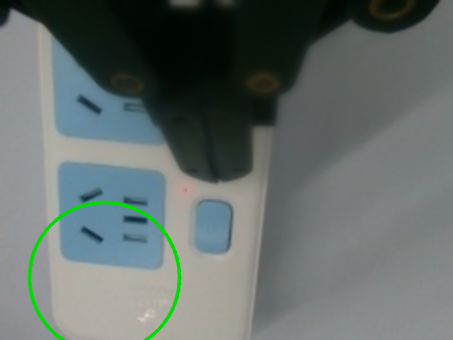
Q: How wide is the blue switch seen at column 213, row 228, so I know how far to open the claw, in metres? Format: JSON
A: {"value_m": 0.011}
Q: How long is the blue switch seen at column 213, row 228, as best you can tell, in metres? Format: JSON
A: {"value_m": 0.017}
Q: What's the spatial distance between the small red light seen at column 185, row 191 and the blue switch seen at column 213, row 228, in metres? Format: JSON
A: {"value_m": 0.015}
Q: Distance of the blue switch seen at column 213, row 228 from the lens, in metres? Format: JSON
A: {"value_m": 0.127}
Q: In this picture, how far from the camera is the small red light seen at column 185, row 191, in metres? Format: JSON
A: {"value_m": 0.124}
